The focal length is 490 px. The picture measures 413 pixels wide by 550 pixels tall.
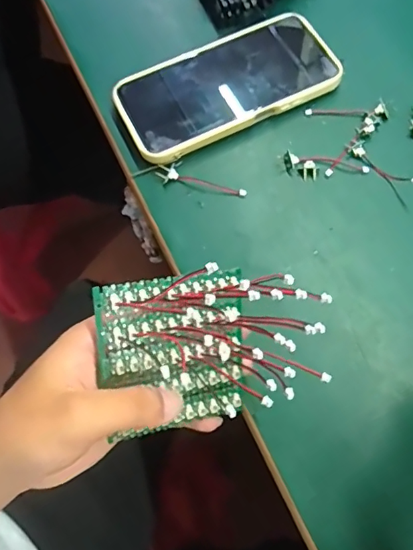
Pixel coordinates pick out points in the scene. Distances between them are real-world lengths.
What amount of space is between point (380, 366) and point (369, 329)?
0.025 m

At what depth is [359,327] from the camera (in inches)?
12.73

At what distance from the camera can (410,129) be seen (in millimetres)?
376

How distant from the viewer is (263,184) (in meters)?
0.367

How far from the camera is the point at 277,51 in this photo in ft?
1.309

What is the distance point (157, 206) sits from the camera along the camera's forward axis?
370 mm

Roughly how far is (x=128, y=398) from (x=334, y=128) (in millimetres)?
262

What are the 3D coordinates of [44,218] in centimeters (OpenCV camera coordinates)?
(-35.4, -12.3, 108.7)

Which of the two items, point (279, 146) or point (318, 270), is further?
point (279, 146)

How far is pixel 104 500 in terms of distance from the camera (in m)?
0.428

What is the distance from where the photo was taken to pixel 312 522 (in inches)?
11.32

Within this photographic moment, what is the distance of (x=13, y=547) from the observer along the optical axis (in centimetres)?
38.1

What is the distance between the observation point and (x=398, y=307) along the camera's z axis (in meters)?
0.329

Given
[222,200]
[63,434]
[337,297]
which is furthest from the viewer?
[222,200]

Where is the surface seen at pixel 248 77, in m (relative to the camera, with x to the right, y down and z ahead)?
(0.033, -0.153, 0.387)

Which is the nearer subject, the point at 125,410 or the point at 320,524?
the point at 125,410

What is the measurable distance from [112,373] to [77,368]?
0.059 feet

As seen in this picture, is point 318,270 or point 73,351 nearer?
point 73,351

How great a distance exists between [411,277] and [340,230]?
0.058 meters

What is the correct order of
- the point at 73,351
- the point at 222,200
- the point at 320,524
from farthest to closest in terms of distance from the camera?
the point at 222,200
the point at 320,524
the point at 73,351

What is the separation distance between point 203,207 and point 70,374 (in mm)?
164

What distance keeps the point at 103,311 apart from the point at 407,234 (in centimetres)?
22.3

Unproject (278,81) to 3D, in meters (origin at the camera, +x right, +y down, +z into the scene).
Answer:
(0.057, -0.151, 0.389)
